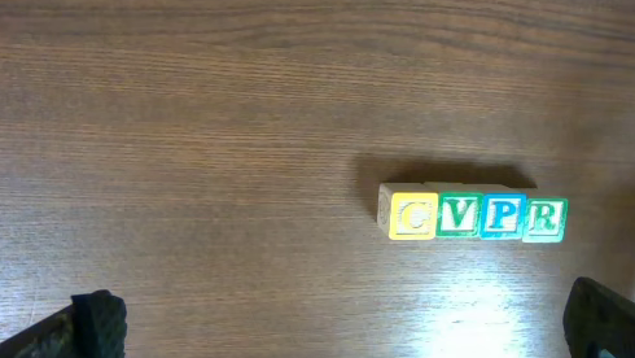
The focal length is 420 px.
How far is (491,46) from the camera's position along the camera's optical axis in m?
0.277

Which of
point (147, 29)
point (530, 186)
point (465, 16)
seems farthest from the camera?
point (530, 186)

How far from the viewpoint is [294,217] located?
0.284m

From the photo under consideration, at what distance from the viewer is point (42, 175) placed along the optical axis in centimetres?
26.0

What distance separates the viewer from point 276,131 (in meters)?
0.271

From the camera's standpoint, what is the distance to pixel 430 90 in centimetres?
27.8

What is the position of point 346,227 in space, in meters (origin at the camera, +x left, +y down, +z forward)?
(-0.020, 0.033, 0.290)

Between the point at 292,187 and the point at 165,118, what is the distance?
9.0 cm

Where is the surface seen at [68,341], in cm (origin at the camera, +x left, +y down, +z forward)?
(4.3, 2.8, 7.5)

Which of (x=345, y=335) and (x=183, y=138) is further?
(x=345, y=335)

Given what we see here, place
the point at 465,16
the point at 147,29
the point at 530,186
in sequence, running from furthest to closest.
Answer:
1. the point at 530,186
2. the point at 465,16
3. the point at 147,29

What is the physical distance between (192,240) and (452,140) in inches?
7.37

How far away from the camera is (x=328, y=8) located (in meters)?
0.261

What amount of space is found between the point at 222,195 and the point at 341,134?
8.7cm

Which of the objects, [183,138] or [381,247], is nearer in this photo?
[183,138]

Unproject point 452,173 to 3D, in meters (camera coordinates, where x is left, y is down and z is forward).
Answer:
(-0.095, -0.004, 0.291)

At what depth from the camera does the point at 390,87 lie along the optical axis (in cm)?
27.5

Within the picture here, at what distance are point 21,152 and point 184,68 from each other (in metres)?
0.109

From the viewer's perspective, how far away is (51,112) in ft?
0.833

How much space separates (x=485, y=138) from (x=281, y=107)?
142mm

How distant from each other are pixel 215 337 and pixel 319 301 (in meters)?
0.075

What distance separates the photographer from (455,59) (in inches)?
10.87
